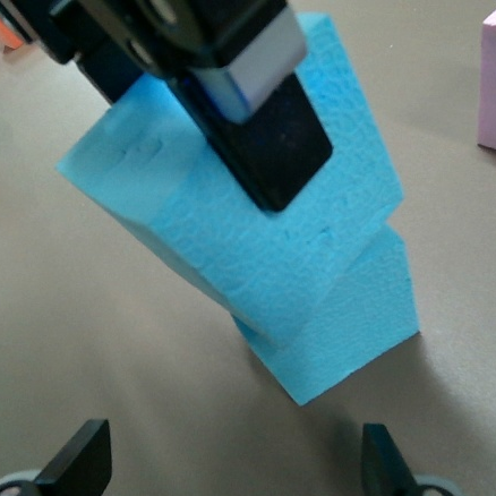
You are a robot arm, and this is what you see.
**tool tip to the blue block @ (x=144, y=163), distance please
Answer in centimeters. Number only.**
10.7

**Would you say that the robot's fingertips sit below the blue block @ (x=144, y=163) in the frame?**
yes

